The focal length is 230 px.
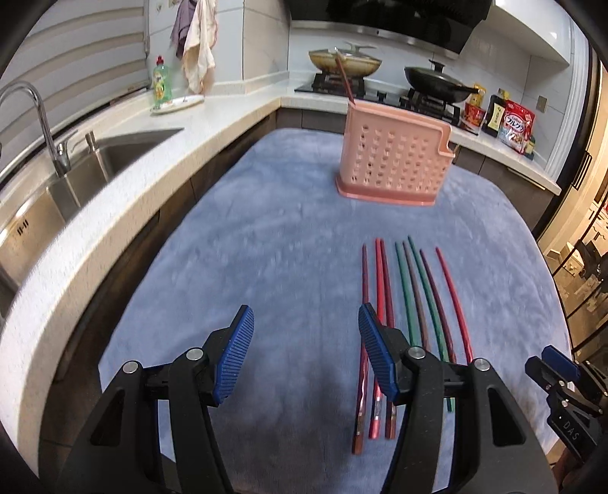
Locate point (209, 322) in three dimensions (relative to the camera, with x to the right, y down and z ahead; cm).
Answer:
(-9.5, 7.5, 20.9)

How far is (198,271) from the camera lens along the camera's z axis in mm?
249

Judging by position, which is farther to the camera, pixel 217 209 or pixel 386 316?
pixel 217 209

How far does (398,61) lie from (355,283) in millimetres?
1294

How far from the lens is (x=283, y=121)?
2.481ft

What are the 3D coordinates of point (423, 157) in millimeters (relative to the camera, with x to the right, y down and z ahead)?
(180, -136, 303)

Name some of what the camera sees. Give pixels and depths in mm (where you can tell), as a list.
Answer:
- pink perforated utensil holder (395, 163): 317 mm
- blue-grey cloth (274, 266): 262 mm
- steel sink (76, 179)
- white counter (147, 182): 274 mm

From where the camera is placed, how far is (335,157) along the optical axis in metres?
0.466

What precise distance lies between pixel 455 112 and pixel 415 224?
84.3 centimetres

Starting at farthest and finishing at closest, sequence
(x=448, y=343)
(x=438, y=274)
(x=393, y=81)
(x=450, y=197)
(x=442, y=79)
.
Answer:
(x=393, y=81) > (x=442, y=79) > (x=450, y=197) > (x=438, y=274) > (x=448, y=343)

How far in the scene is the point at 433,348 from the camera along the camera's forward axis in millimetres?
203

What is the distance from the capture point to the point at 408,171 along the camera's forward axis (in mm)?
324

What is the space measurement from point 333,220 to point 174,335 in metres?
0.245

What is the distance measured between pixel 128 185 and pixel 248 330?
1.028 feet

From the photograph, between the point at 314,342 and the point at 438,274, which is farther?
the point at 438,274

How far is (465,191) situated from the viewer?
1.444 ft

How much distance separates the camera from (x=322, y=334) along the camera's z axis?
212mm

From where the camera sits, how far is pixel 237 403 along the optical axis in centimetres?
16.0
